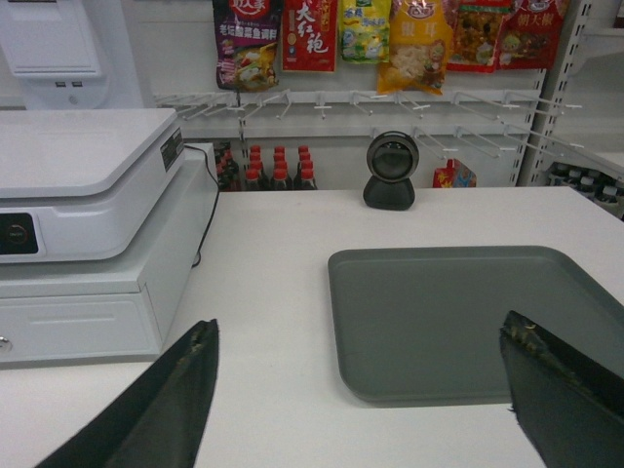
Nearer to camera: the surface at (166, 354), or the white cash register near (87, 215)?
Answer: The surface at (166, 354)
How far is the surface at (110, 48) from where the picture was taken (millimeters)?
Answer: ~569 mm
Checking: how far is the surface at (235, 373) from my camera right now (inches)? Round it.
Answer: ~16 in
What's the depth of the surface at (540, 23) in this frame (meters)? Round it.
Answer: ~1.01 m
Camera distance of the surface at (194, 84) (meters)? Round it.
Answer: ~1.06 m
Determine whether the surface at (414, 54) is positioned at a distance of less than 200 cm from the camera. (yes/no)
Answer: Yes
